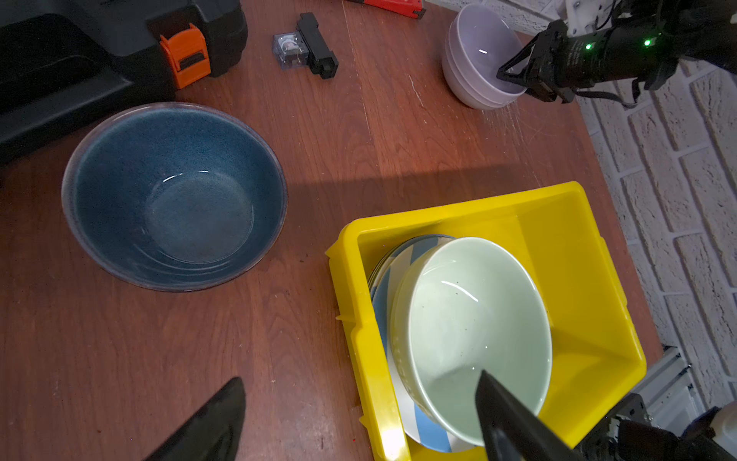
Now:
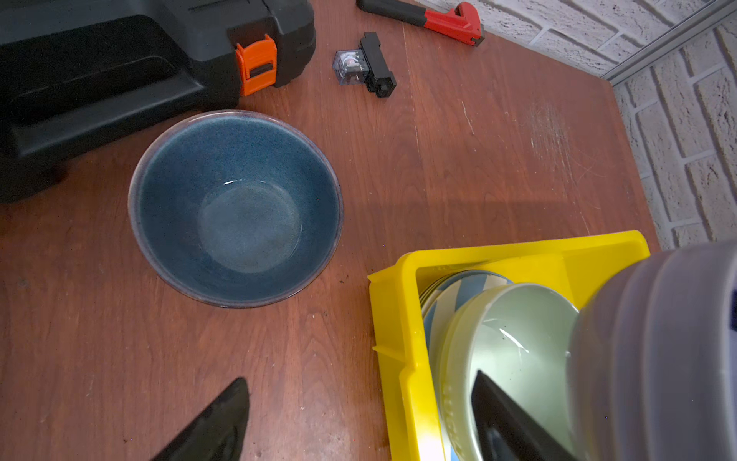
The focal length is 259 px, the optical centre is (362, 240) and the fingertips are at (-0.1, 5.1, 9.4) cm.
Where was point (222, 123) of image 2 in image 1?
[154, 116]
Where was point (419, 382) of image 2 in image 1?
[367, 336]
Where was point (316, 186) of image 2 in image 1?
[262, 170]
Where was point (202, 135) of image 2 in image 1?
[135, 130]
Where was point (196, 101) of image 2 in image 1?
[127, 98]
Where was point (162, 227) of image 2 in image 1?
[106, 226]
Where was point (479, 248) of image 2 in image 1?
[422, 211]
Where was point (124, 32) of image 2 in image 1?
[36, 33]
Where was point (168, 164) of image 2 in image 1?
[103, 163]
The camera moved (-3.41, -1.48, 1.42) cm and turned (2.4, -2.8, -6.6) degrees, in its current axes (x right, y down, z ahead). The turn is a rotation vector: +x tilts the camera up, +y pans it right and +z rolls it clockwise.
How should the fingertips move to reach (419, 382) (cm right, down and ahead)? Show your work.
In image 1: (367, 336)
Lens distortion: small
With the camera's turn undone = (367, 336) rotated by (-2.4, 2.8, 6.6) degrees = (368, 349)
Disparity in x = 368 - 419 = -51 px
Pixels from centre = 368 - 362 = 6 px
Depth = (focal length * move right - pixels from centre * move ahead) / disparity = (259 * (-3.41) - 6 * 1.42) / (-51) = (-883.19 - 8.52) / (-51) = -891.71 / (-51) = 17.5 cm
Right of the camera ~ 3.9 cm
Down from the camera ~ 9.0 cm
From the fingertips = (right, down, depth) - fingertips = (3.9, 9.0, 17.5) - (-0.1, 5.1, 9.4) = (4.0, 3.9, 8.1) cm
Between the fingers? no
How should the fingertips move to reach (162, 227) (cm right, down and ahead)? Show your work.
In image 1: (106, 226)
Lens distortion: small
With the camera's turn undone = (106, 226) rotated by (-2.4, 2.8, 6.6) degrees = (133, 210)
Disparity in x = 133 - 162 = -29 px
Pixels from centre = 133 - 362 = -229 px
Depth = (focal length * move right - pixels from centre * move ahead) / disparity = (259 * (-3.41) - (-229) * 1.42) / (-29) = (-883.19 - (-325.18)) / (-29) = -558.01 / (-29) = 19.2 cm
Right of the camera = (x - centre x) * depth / focal length = (162 - 362) * 19.2 / 259 = -14.8 cm
Down from the camera = (y - centre y) * depth / focal length = (227 - 240) * 19.2 / 259 = -1.0 cm
From the fingertips = (right, down, depth) - fingertips = (-14.8, -1.0, 19.2) - (-0.1, 5.1, 9.4) = (-14.7, -6.1, 9.8) cm
Between the fingers? no
